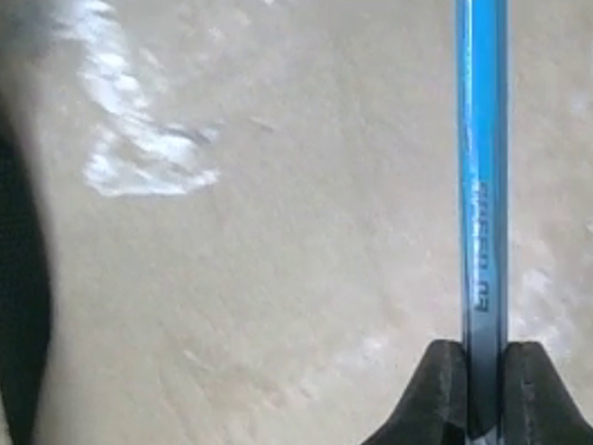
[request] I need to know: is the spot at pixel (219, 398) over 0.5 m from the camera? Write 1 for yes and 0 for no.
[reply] 0
